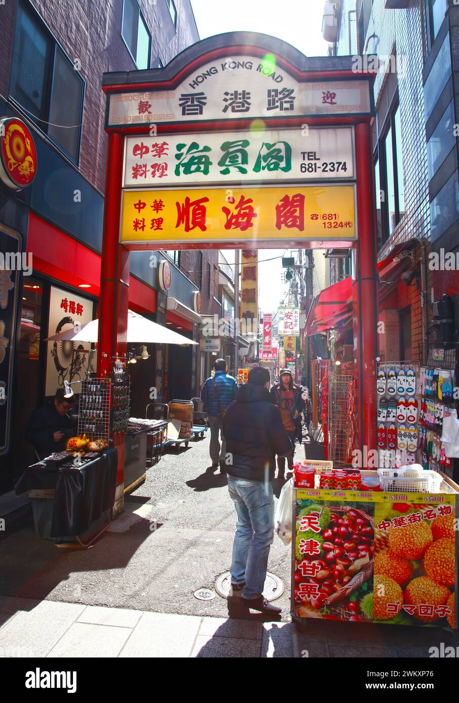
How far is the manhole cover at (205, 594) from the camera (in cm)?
381.2
